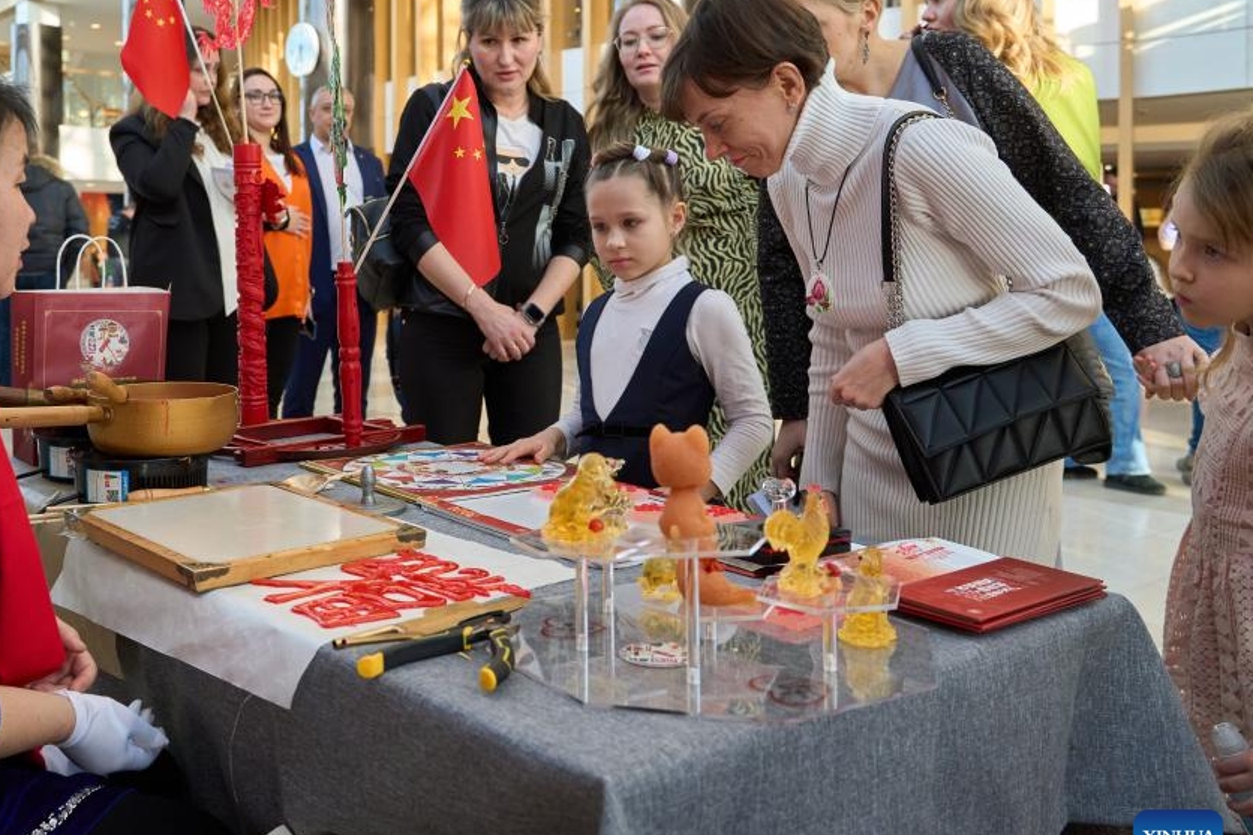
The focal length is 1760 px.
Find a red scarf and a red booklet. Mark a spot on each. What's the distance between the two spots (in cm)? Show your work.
Red scarf: at (11, 540), depth ≈ 193.6 cm
Red booklet: at (997, 594), depth ≈ 189.7 cm
Gap across the image ≈ 107.4 cm
Depth gap = 193.6 - 189.7 = 3.9 cm
Total distance = √(gap across the image² + depth gap²) = √(107.4² + 3.9²) = 107.5 cm
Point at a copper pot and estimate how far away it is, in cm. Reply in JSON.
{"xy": [141, 417], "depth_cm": 248.9}
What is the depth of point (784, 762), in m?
1.615
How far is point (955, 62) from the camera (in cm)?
273.2
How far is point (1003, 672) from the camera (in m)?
1.788
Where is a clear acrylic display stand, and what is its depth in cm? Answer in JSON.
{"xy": [702, 637], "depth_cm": 179.0}
